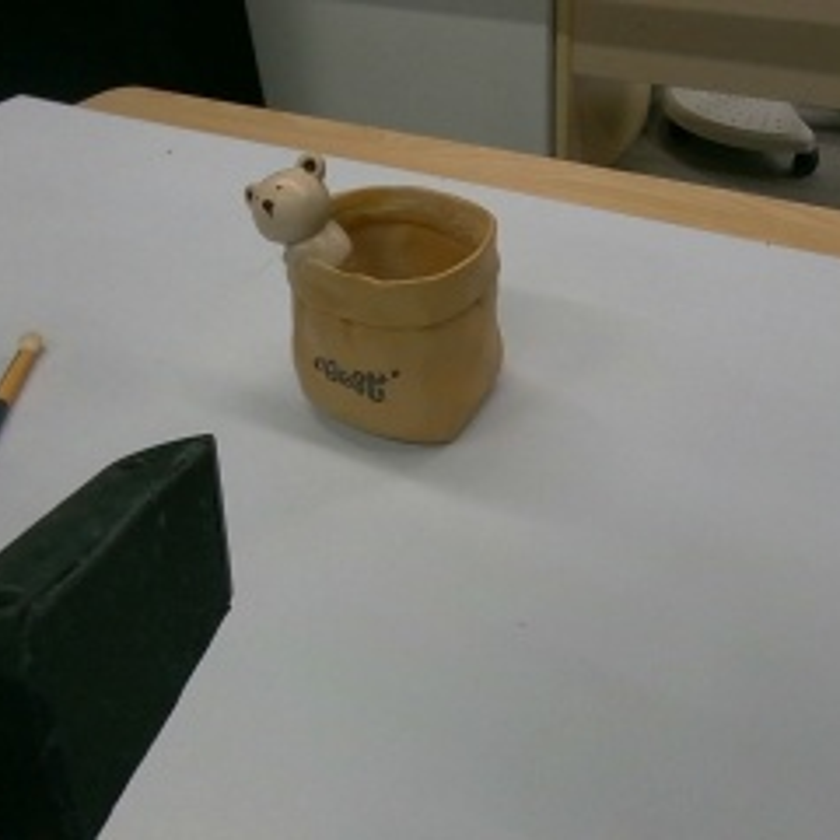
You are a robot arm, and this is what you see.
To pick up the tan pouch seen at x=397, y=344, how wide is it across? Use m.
Approximately 0.075 meters.
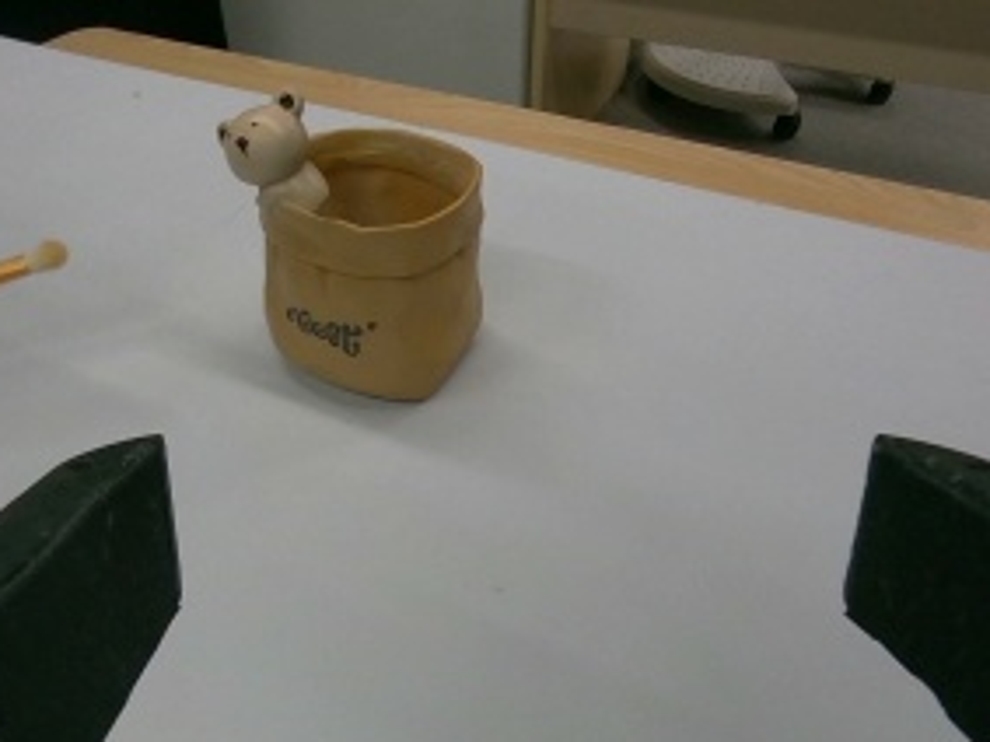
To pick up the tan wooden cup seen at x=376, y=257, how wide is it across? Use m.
Approximately 0.074 meters.
